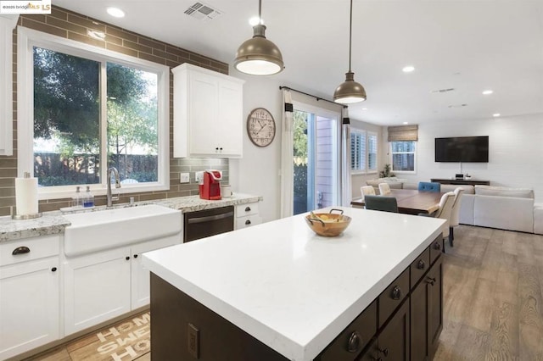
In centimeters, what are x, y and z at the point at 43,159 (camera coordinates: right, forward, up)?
(-194, 240, 18)

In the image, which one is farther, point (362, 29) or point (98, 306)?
point (362, 29)

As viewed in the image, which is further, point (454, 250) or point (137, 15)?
point (454, 250)

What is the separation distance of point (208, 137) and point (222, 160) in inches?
22.6

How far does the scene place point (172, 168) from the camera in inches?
125

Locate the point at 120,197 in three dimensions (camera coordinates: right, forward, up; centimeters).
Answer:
(-147, 274, -16)

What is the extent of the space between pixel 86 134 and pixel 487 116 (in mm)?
9631

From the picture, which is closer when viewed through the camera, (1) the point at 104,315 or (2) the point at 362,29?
(1) the point at 104,315

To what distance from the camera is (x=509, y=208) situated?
535 centimetres

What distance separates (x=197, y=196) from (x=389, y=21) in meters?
2.69

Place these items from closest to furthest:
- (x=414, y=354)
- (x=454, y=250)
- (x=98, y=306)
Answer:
1. (x=414, y=354)
2. (x=98, y=306)
3. (x=454, y=250)

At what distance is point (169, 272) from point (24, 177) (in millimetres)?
1813

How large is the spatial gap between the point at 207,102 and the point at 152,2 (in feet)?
3.38

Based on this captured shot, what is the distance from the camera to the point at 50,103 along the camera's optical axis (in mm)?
2428

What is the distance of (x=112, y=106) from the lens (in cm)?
280

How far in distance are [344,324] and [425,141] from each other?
10084 mm

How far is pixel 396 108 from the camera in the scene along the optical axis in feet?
22.0

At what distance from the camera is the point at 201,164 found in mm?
3443

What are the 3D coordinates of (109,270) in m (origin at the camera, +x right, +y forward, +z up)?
(-1.24, 2.17, -0.70)

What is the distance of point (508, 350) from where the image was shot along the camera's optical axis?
2.04m

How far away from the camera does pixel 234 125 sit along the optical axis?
3.42m

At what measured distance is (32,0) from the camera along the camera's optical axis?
216 cm

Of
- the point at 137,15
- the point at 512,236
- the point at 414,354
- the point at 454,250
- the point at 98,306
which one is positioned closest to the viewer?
the point at 414,354
